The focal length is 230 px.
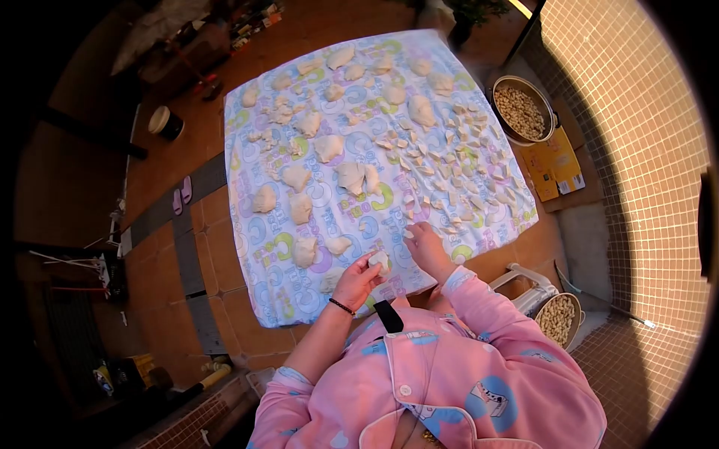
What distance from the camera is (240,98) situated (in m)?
0.702

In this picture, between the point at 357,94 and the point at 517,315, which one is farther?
the point at 357,94

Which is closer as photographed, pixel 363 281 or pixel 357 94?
pixel 363 281

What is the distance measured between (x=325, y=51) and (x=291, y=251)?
28.69 inches

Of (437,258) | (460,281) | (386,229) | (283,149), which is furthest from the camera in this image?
(283,149)

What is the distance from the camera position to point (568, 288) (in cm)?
101.4

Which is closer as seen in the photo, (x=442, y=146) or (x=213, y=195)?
(x=442, y=146)

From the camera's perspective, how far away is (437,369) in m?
0.227

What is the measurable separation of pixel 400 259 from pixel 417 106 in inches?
17.66

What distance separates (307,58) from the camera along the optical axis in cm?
68.1

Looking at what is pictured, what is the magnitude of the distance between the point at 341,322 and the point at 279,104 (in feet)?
2.305

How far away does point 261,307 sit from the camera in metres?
0.621

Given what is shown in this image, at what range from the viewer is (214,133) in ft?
5.525

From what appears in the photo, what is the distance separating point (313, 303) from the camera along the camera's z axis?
1.991ft

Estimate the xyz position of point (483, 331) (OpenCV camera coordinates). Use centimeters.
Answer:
(21.3, 18.9, 34.2)

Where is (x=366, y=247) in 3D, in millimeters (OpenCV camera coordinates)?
(4, 55, 599)

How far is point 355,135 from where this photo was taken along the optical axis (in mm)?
625

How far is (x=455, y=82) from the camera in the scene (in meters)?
0.617

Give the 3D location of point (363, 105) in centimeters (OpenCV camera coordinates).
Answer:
(-0.3, -36.3, 63.2)

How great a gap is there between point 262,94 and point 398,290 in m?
0.808

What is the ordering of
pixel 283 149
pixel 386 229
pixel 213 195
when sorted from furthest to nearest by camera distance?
1. pixel 213 195
2. pixel 283 149
3. pixel 386 229

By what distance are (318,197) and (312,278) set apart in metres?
0.222

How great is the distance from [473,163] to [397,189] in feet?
0.784
